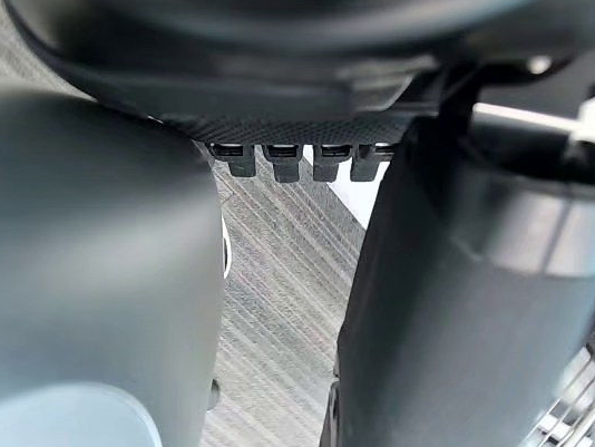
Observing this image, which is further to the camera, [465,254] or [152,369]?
[152,369]

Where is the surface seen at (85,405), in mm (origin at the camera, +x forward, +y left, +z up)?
(64, 42, -36)

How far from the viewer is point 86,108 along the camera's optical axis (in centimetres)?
8.9

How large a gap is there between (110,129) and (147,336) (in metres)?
0.06

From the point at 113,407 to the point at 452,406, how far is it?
67 mm

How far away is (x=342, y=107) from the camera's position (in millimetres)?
62

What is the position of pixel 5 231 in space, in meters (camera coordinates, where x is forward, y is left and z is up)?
(0.062, 0.056, -0.001)

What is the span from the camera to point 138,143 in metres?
0.09

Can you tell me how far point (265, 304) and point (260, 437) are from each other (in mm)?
287

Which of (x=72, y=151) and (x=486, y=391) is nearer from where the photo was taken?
(x=486, y=391)

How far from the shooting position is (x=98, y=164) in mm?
80

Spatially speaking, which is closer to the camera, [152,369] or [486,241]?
[486,241]

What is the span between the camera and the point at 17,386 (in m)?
0.06

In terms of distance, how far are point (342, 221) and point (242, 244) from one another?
0.21 meters

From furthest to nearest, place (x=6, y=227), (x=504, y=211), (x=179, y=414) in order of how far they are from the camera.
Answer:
(x=179, y=414)
(x=6, y=227)
(x=504, y=211)

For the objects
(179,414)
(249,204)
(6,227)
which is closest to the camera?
(6,227)

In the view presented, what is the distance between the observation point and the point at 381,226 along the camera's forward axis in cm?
6.3

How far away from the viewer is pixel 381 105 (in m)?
0.06

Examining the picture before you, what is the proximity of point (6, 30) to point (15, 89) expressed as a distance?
64.9 cm

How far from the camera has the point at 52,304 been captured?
0.06 meters

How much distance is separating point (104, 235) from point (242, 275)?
0.59m

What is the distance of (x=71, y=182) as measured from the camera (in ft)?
0.24

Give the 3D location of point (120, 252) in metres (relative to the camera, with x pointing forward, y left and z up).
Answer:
(0.075, 0.040, -0.007)
